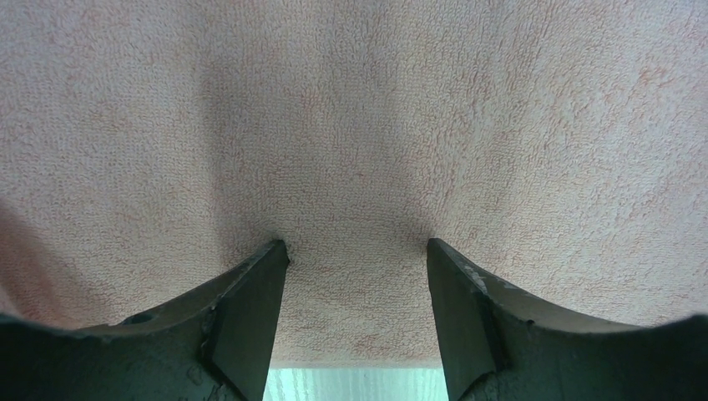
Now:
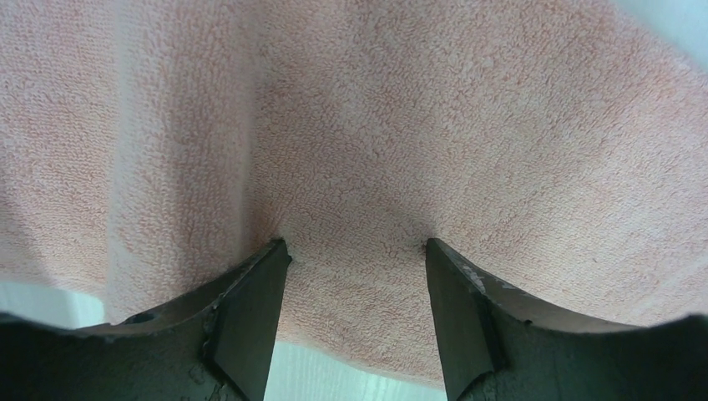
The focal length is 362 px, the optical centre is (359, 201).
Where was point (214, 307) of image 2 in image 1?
on the gripper
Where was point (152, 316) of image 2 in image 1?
on the gripper
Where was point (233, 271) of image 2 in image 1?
on the gripper
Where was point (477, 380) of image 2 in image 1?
on the gripper
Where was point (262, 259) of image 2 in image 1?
on the gripper
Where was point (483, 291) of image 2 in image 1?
on the gripper
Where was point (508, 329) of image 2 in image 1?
on the gripper
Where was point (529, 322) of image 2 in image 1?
on the gripper
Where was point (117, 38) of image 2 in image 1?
out of view
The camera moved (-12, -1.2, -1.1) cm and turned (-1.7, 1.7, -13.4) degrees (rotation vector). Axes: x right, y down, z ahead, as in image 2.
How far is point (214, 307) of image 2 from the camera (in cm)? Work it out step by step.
In image 1: it moves with the camera, so can't triangulate
Estimated depth ≈ 8.0 cm
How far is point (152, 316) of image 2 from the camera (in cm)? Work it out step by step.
In image 1: it moves with the camera, so can't triangulate
Estimated depth ≈ 7.5 cm
